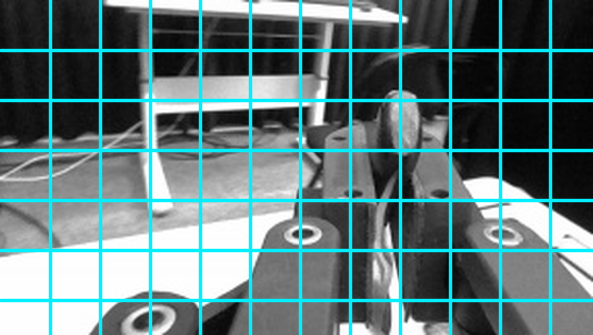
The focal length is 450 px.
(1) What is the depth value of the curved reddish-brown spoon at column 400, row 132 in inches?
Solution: about 3.4 inches
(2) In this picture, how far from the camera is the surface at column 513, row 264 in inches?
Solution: about 2.5 inches
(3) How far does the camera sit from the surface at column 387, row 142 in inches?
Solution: about 3.4 inches
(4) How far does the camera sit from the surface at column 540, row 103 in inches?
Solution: about 57.3 inches
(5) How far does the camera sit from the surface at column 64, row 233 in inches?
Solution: about 59.5 inches
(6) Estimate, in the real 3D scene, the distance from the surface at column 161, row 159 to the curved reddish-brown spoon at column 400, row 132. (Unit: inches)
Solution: about 79.9 inches
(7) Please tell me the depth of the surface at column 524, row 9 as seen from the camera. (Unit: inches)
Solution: about 51.5 inches
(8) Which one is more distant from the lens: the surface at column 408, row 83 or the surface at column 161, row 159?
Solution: the surface at column 161, row 159
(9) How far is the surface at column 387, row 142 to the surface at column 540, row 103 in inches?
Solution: about 63.4 inches
